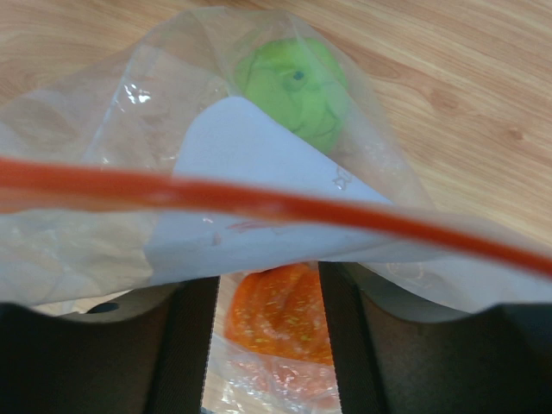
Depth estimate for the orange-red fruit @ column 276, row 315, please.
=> Approx. 18.7 centimetres.
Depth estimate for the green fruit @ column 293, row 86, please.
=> Approx. 20.3 centimetres.
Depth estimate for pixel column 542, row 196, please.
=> Approx. 20.8 centimetres.
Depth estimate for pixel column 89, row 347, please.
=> Approx. 4.7 centimetres.
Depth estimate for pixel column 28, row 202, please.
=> Approx. 21.5 centimetres.
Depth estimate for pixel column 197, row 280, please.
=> Approx. 10.2 centimetres.
